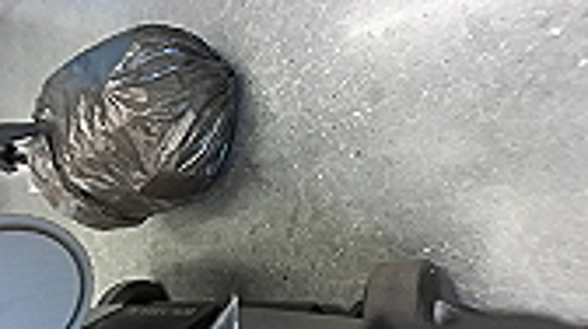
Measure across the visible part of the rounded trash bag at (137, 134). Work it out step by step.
Actual size ~ 24.3 cm
Edge pixels: (94, 46), (173, 206)
Size in pixels = sqrt((173 - 94)**2 + (206 - 46)**2) = 178 px
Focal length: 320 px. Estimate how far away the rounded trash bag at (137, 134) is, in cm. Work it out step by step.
Distance = focal length * actual size / size in pixels = 320 * 24.3 / 178 = 43.7 cm
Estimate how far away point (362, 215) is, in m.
0.424
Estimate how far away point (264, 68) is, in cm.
48.9
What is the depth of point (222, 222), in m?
0.573
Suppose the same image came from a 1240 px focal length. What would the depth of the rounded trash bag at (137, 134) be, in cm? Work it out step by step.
Distance = focal length * actual size / size in pixels = 1240 * 24.3 / 178 = 169.3 cm
